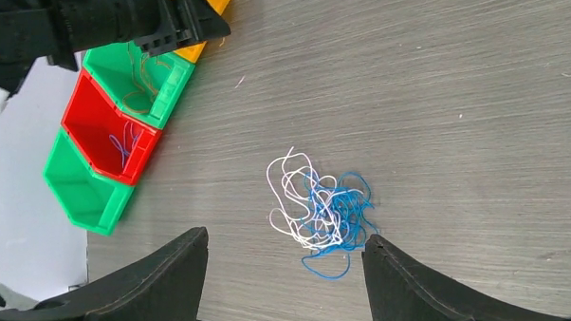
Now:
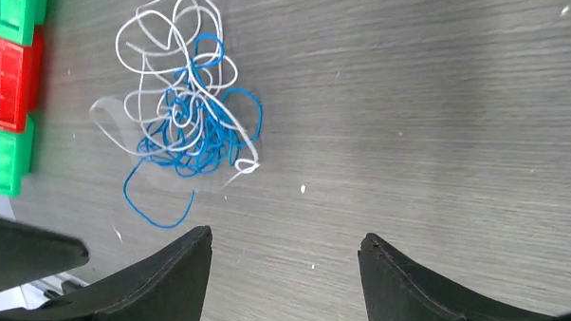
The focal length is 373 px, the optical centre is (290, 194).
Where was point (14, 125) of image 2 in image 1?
[131, 180]
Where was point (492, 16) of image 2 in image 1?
[432, 118]
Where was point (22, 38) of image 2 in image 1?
[159, 125]
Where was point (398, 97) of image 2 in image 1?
[392, 154]
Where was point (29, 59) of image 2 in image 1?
[156, 138]
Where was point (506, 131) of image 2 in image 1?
[444, 167]
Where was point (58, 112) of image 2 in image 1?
[161, 173]
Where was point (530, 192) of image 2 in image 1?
[458, 195]
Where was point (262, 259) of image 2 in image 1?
[309, 258]
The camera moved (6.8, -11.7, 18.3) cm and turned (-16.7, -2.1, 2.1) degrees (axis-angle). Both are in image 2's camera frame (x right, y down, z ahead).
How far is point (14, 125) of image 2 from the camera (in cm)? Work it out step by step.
Match in image 1: (131, 180)
Lens distortion: small
Without the rotation = (131, 180) rotated by (16.7, 2.1, -2.1) degrees = (137, 74)
Parallax in x = 137 − 14 = 123 px
Pixels from centre = 137 − 290 = -153 px
Depth = (focal length × move right − pixels from centre × move ahead) / parallax = (373 × 6.8 − (-153) × 18.3) / 123 = (2536.4 − (-2799.9)) / 123 = 5336.3 / 123 = 43.4 cm
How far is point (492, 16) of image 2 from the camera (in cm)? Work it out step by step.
Match in image 1: (432, 118)
Lens distortion: small
Without the rotation = (432, 118) rotated by (16.7, 2.1, -2.1) degrees = (460, -15)
Parallax in x = 460 − 492 = -32 px
Pixels from centre = 460 − 290 = 170 px
Depth = (focal length × move right − pixels from centre × move ahead) / parallax = (373 × 6.8 − 170 × 18.3) / (-32) = (2536.4 − 3111) / (-32) = -574.6 / (-32) = 18.0 cm
